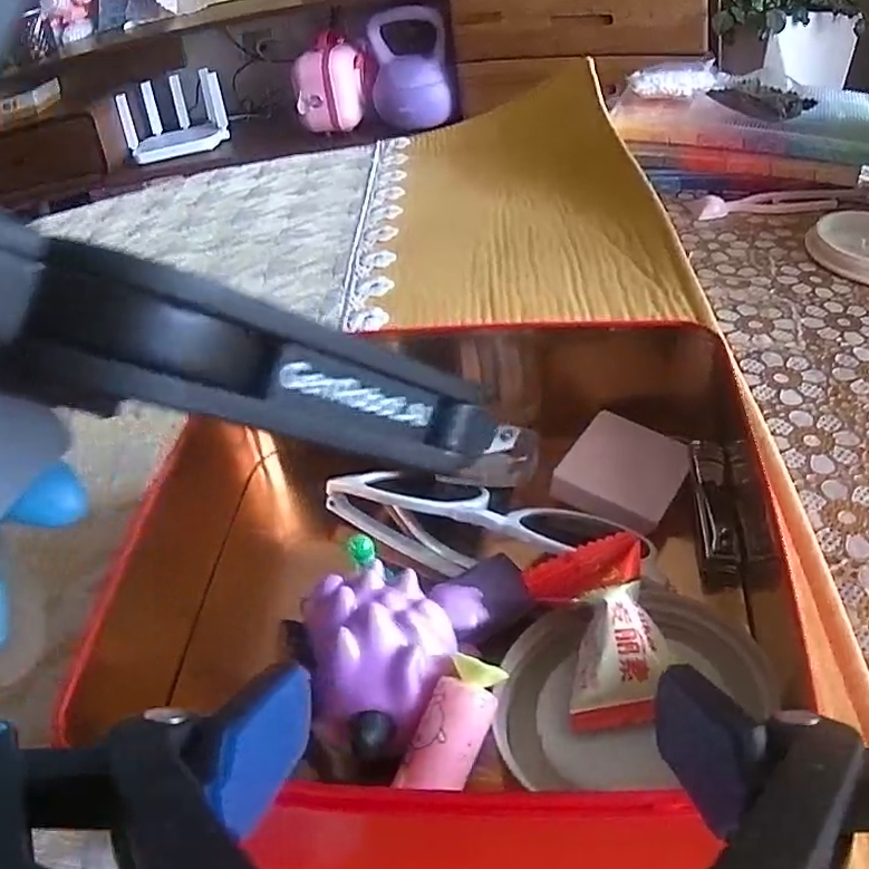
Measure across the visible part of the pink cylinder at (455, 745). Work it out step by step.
Actual size ≈ 1.7 cm
Edges: (416, 728), (479, 755)
Size in pixels = √((479 - 416)² + (755 - 728)²) = 69 px
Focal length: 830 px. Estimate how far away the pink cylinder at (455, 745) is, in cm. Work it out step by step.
Depth = focal length × actual size / size in pixels = 830 × 1.7 / 69 = 20.4 cm
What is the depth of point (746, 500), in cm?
24.9
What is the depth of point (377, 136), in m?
1.607
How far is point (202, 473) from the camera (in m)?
0.270
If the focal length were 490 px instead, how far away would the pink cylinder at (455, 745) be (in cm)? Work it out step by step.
Depth = focal length × actual size / size in pixels = 490 × 1.7 / 69 = 12.1 cm
